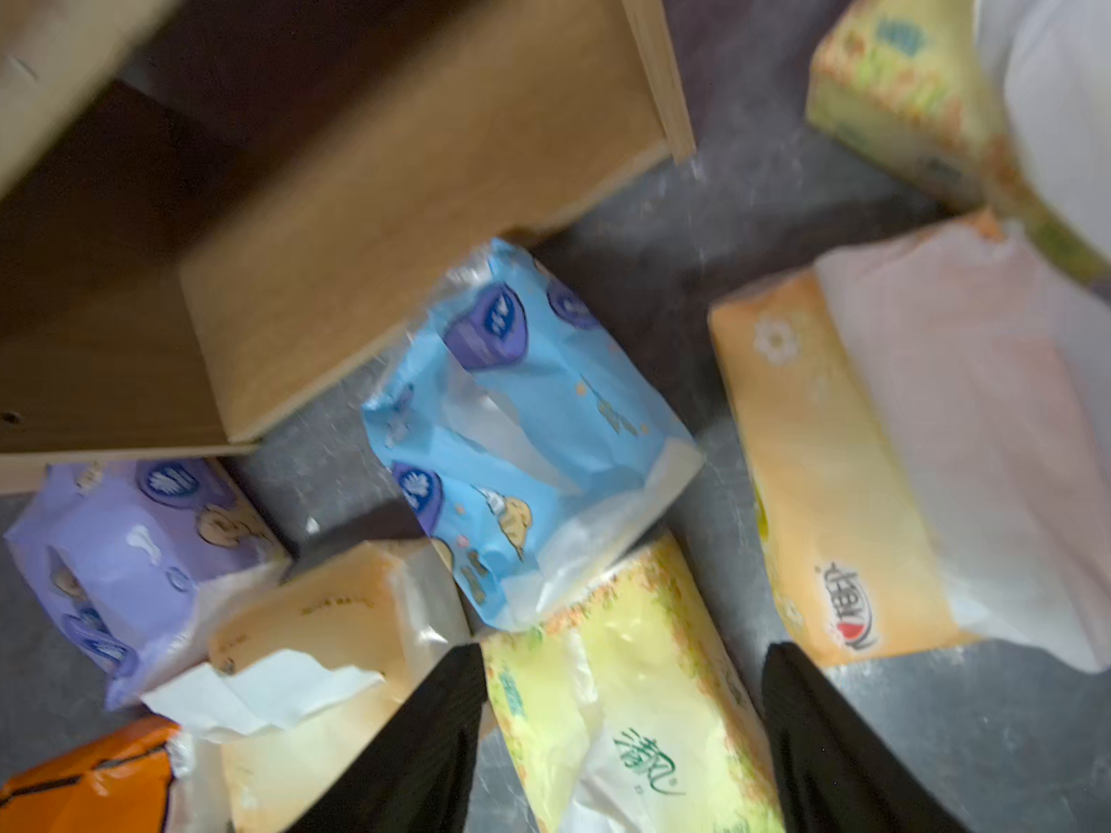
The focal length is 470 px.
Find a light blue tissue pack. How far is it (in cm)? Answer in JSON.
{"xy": [539, 455], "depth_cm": 17.0}
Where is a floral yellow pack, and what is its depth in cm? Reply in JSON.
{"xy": [627, 718], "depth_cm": 16.5}
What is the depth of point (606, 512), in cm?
16.0
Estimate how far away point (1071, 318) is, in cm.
14.4
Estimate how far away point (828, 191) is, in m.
0.209
